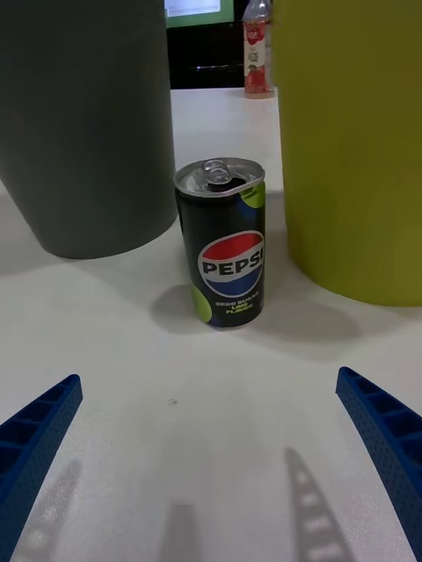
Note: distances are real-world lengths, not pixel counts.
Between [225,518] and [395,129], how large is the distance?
200 millimetres

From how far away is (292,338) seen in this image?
231mm

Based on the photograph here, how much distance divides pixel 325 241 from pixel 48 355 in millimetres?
208

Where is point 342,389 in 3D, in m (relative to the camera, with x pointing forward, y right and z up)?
(0.135, 0.053, -0.042)

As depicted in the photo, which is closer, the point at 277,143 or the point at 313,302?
the point at 313,302

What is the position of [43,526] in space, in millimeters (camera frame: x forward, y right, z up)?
(153, -73, -109)

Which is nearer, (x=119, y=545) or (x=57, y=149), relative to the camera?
(x=119, y=545)

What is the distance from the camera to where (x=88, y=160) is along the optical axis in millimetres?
271

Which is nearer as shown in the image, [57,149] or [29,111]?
[29,111]

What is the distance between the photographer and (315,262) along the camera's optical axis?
26.1cm

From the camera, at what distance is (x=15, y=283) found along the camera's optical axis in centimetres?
31.0

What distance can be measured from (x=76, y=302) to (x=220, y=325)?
0.407 feet

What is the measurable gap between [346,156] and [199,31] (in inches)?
149.02

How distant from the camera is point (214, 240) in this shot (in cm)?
19.5

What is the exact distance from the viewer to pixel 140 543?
145mm

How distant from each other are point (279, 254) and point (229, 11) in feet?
11.529

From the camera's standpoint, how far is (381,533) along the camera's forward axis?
0.142 metres

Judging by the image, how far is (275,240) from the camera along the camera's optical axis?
0.326 meters

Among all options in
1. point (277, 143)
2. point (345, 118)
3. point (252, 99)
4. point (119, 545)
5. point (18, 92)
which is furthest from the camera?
point (252, 99)

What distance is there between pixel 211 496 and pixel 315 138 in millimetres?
200

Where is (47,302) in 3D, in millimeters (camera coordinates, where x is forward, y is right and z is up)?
(285, -133, -16)

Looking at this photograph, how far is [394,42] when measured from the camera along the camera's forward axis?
0.147 m

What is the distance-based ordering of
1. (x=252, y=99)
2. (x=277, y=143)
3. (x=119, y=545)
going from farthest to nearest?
(x=252, y=99)
(x=277, y=143)
(x=119, y=545)
